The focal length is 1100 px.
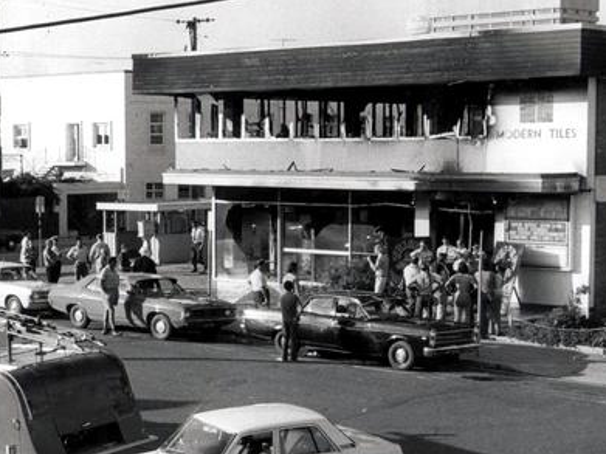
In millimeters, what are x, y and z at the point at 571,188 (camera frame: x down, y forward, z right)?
(-792, 22731, 5464)

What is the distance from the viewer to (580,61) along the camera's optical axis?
2206cm

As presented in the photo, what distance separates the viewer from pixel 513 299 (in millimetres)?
23678

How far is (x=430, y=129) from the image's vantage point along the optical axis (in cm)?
2500

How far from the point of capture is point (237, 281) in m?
28.0

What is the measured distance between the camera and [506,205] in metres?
23.8

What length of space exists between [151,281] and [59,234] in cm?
2851

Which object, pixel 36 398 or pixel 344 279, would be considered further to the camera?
pixel 344 279

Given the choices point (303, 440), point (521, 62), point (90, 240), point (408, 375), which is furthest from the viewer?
point (90, 240)

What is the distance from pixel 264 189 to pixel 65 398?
52.9 feet

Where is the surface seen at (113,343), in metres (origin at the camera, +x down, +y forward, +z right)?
(2.19, 20.73, -3.56)

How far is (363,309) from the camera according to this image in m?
19.0

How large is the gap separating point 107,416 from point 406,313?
8502 mm

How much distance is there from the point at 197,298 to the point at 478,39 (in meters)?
8.02

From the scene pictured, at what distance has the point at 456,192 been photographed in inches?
954

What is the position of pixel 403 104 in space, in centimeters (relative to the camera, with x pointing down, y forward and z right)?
(-292, 2636, 240)

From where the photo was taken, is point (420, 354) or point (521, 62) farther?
point (521, 62)

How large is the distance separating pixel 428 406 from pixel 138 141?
36294mm

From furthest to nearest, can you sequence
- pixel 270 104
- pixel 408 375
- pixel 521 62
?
pixel 270 104
pixel 521 62
pixel 408 375

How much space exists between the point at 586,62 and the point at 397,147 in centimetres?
498

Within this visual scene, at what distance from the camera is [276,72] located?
87.1 feet

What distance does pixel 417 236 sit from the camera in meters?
24.7

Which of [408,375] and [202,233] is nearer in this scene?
[408,375]
